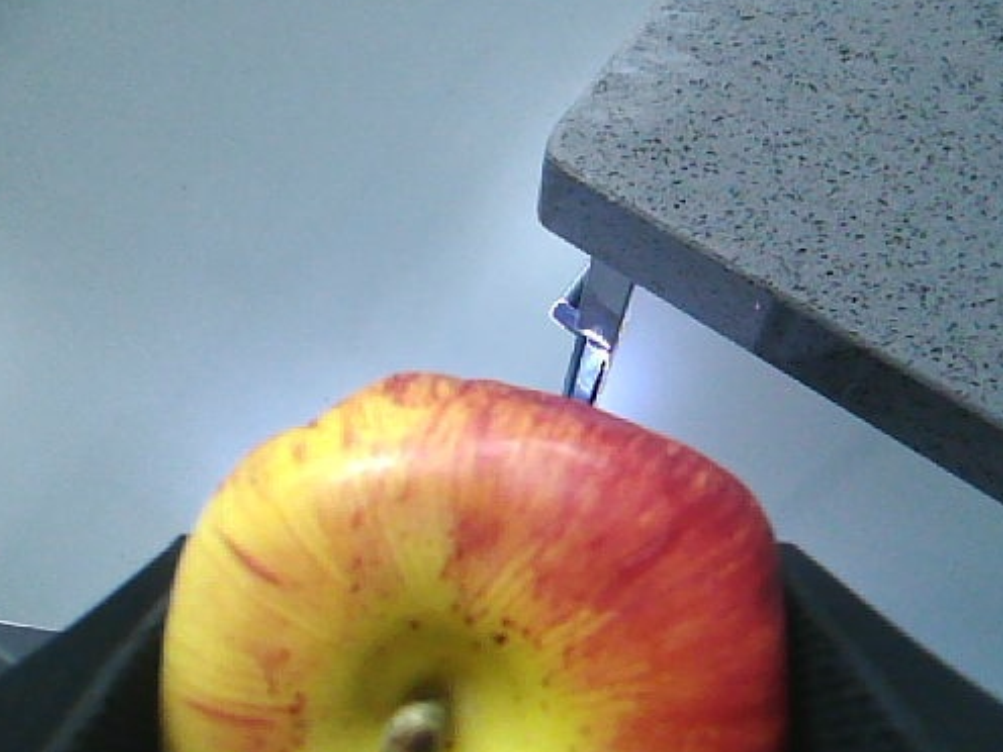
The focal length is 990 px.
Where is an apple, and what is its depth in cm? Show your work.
Position in the image: (478, 625)
Edge pixels: (166, 626), (783, 626)
Apparent span = 783 - 166 = 617 px
True span ≈ 5.9 cm
Depth = focal length × true span / apparent span = 990 × 5.9 / 617 = 9.5 cm
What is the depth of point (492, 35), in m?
1.397
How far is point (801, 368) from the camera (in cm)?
31.0
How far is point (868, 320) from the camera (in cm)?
28.5
